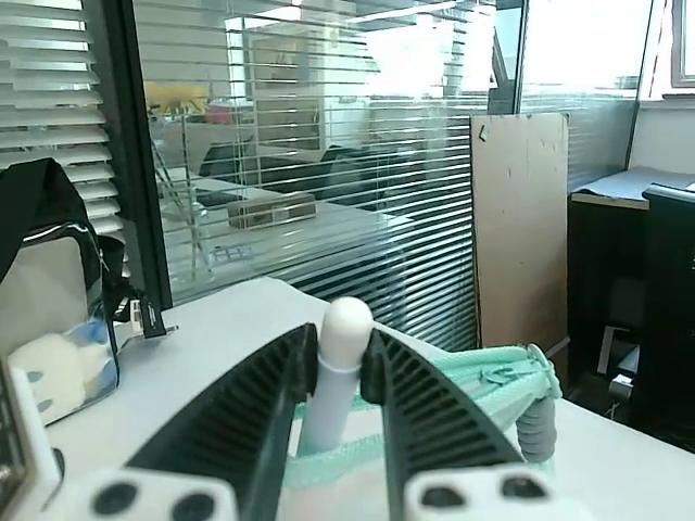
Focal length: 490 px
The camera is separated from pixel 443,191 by 121.5 cm.
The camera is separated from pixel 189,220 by 77.1 cm.
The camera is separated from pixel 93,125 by 63.1 cm.
